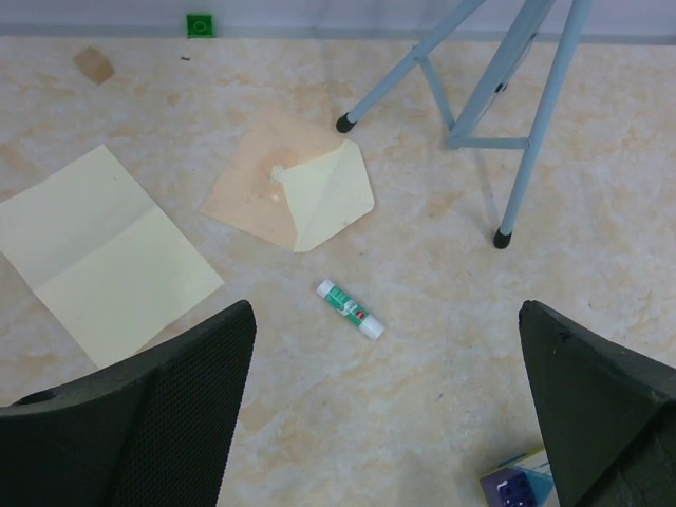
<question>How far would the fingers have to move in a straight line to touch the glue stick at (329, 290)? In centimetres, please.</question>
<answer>34 centimetres</answer>
